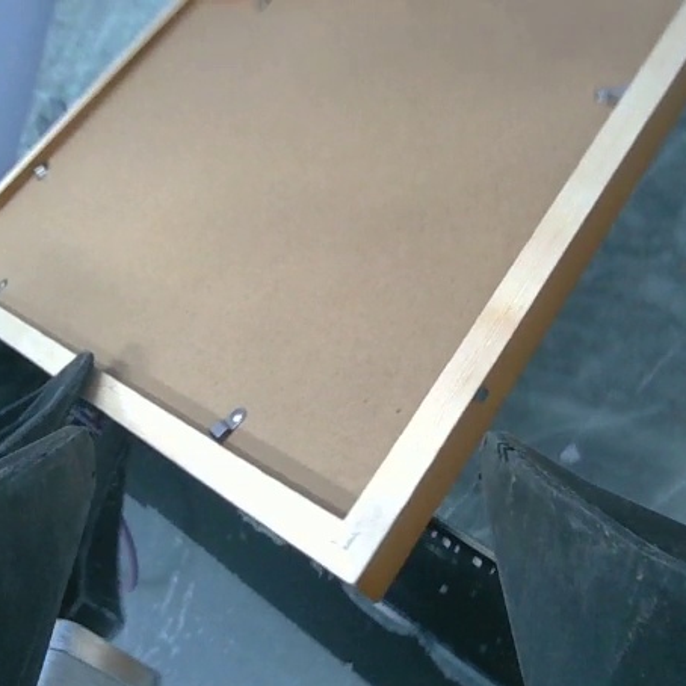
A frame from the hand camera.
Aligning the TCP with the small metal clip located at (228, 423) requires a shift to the left.
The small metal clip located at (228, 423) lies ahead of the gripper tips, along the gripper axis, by 67 millimeters.
